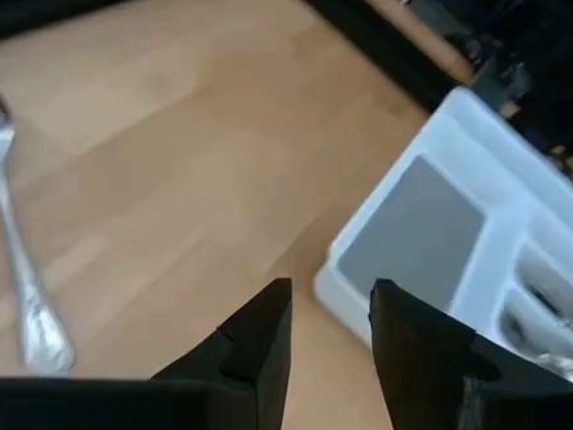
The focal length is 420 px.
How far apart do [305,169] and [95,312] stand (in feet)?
0.649

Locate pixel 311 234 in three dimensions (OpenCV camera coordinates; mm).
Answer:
(19, 15, 321)

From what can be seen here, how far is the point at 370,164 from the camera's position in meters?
0.395

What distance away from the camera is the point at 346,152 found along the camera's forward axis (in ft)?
1.271

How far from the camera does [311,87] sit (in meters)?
0.414

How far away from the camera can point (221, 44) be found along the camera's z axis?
38.7 cm

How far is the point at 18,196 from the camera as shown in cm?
23.9

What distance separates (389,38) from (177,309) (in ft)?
1.409

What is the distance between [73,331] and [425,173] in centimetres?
33.7

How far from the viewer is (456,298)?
1.133 feet

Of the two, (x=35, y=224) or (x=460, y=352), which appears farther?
(x=35, y=224)

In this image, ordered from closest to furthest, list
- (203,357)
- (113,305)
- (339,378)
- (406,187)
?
1. (203,357)
2. (113,305)
3. (339,378)
4. (406,187)

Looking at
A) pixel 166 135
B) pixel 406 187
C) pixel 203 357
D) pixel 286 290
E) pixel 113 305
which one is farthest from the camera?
pixel 406 187

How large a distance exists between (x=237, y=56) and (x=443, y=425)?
0.377 meters

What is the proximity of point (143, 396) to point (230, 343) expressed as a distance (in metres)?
0.035

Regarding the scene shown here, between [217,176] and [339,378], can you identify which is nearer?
[339,378]

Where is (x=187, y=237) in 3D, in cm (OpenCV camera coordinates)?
(-6.5, 1.4, 27.4)

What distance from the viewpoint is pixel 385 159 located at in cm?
40.9

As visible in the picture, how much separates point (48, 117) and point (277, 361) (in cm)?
26.5

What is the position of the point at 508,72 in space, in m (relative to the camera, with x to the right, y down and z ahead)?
(0.278, -0.179, 0.533)

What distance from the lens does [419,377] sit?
0.235 ft

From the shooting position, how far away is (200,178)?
302mm

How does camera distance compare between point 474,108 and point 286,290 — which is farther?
point 474,108
